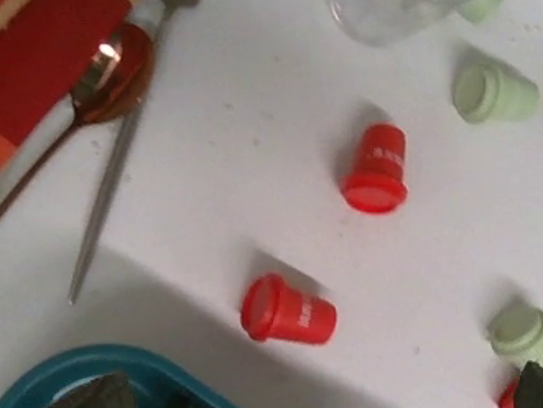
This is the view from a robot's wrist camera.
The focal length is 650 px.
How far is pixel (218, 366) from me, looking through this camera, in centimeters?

around 33.8 centimeters

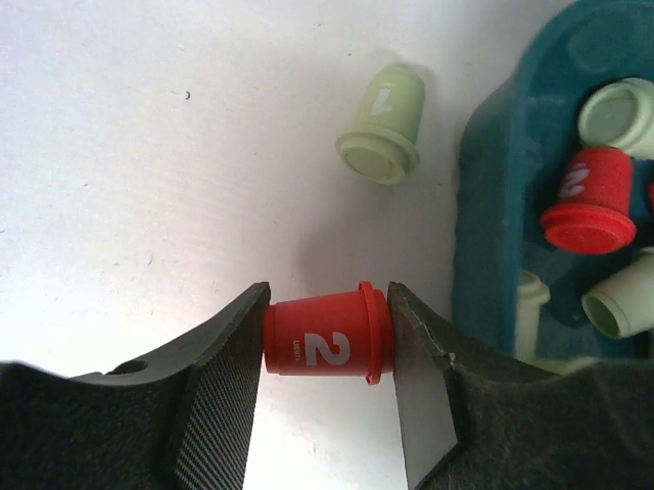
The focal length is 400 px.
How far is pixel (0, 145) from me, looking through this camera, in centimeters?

around 16.3 centimeters

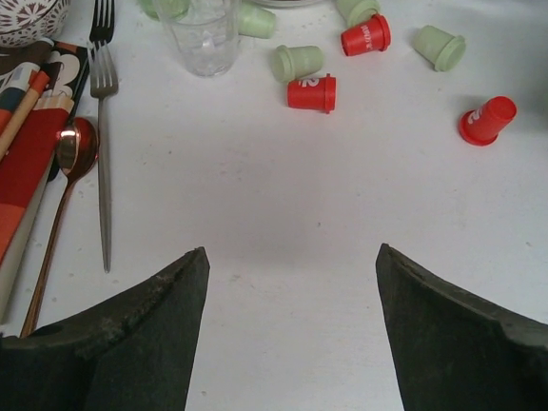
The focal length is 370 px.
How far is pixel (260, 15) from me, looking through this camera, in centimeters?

around 36.5 centimeters

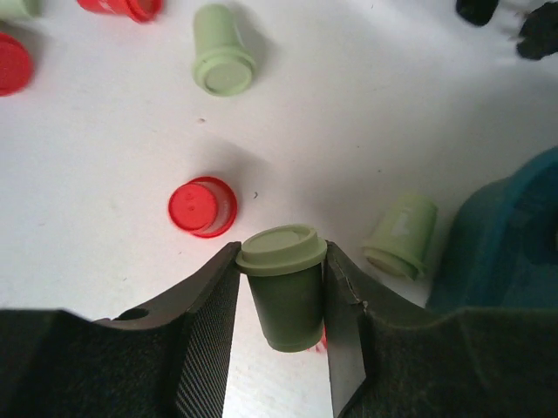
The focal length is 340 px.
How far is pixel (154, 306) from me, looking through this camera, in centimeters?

around 8.1 centimeters

